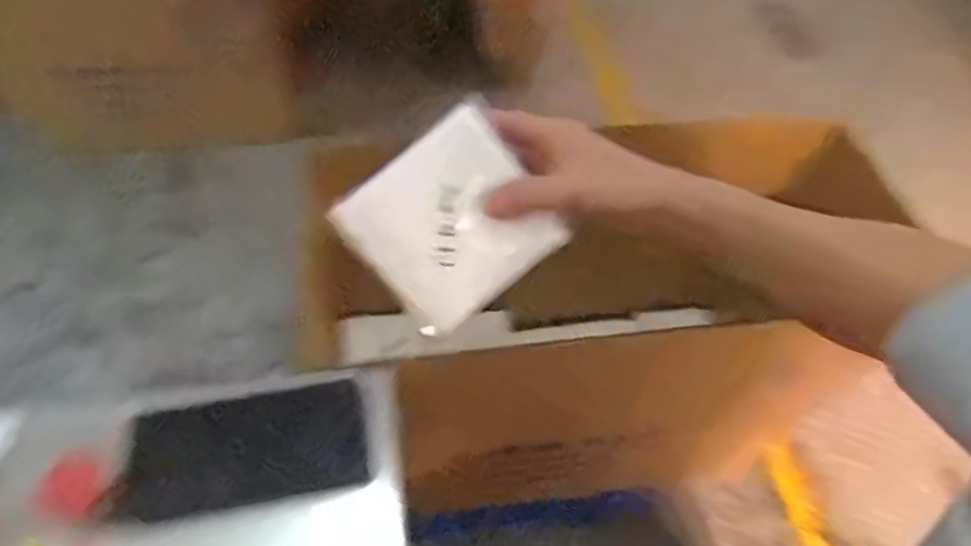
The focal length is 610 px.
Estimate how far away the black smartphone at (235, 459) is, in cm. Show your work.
Edges: (105, 493), (367, 446)
Real span parallel to the image plane ≈ 18.5 cm
Span in the image = sqrt((367 - 105)^2 + (493 - 446)^2) = 266 px
Depth = focal length * real span / span in the image = 610 * 18.5 / 266 = 42.4 cm
